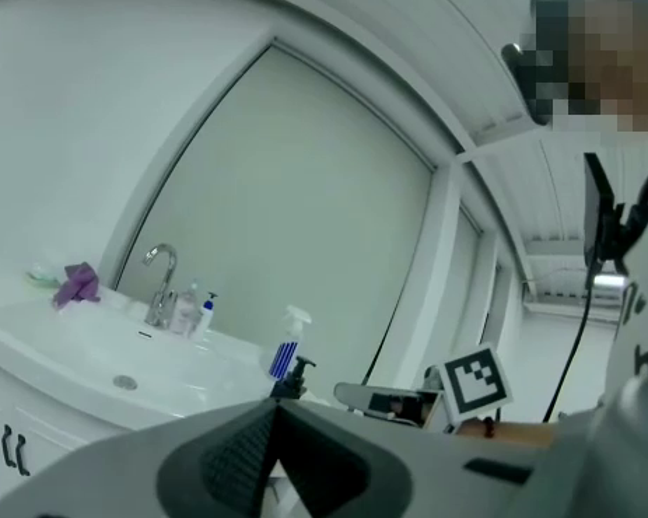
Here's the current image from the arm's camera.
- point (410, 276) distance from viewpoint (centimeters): 149.5
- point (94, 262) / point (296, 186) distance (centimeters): 94.7
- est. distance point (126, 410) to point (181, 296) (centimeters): 46.4
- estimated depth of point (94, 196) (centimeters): 47.4
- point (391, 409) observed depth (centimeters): 19.2
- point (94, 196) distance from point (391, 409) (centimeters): 98.9
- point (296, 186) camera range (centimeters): 108.2
